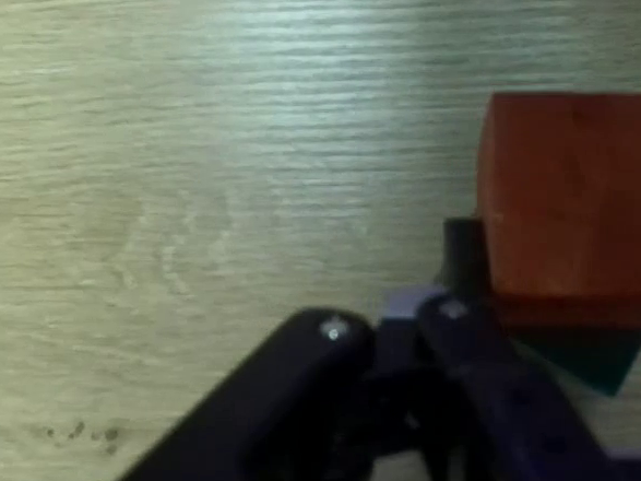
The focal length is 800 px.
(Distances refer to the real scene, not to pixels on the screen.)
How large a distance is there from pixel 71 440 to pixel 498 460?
18.9 centimetres

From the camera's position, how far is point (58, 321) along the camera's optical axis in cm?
25.3

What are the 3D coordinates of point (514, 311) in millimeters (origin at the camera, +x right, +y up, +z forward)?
(35, -13, 142)

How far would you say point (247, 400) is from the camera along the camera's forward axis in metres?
0.105

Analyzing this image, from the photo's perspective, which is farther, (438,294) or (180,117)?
(180,117)

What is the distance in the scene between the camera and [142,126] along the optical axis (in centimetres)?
25.6

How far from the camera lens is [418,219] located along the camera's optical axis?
246 millimetres

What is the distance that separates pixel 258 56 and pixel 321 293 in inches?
3.06

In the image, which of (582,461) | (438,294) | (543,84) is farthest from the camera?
(543,84)

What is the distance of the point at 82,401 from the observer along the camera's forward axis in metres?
0.250

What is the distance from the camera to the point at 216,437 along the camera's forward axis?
0.323ft

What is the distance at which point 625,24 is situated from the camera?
24.6cm

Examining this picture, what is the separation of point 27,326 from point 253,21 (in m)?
0.116

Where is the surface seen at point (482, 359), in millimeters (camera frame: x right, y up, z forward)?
(22, -16, 108)

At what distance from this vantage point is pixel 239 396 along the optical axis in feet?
0.347

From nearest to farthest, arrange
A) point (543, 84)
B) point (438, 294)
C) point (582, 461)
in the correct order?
1. point (582, 461)
2. point (438, 294)
3. point (543, 84)

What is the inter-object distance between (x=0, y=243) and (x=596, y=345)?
18.2 centimetres

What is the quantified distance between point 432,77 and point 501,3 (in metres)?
0.033

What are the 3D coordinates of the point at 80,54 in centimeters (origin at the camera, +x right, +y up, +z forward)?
(-7.5, 5.9, 26.0)

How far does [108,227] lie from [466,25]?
128mm

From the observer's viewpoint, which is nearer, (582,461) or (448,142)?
(582,461)

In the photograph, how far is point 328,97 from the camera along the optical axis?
25.2cm

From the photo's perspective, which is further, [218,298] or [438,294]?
[218,298]
